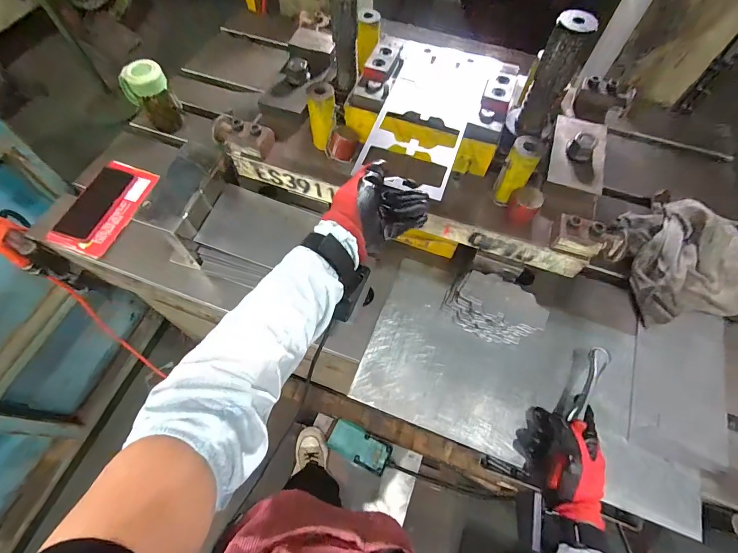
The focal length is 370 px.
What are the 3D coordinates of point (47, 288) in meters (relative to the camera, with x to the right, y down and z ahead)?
(-0.921, 0.035, 1.047)

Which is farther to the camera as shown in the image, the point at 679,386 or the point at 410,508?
the point at 410,508

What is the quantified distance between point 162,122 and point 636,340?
99.2 cm

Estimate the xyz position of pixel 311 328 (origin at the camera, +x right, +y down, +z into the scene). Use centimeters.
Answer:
(-5.6, 5.0, 35.2)

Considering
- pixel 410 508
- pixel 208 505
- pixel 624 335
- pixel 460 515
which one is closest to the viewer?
pixel 208 505

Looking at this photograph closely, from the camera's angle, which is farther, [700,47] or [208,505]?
[700,47]

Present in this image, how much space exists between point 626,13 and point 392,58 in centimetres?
77.7

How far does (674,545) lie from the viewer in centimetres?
127.9

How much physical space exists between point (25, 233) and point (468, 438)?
87.0 cm

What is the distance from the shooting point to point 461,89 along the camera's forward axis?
54.5 cm

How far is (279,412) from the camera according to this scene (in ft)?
4.054

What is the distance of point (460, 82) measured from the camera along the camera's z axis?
550 millimetres

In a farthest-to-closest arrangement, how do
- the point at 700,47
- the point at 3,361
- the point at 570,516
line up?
the point at 3,361 > the point at 700,47 > the point at 570,516

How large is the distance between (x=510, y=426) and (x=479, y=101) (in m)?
0.479

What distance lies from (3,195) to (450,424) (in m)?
1.116

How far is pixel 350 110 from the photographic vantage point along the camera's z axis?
572mm

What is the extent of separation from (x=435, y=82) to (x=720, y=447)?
67.9cm

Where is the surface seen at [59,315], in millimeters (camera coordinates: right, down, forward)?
(-911, 116, 1075)

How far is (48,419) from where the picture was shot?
1149 mm

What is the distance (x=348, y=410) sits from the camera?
3.980ft

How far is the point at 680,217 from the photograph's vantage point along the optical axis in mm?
645

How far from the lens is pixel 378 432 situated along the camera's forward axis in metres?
1.207

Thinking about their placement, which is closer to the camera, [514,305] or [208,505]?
[208,505]
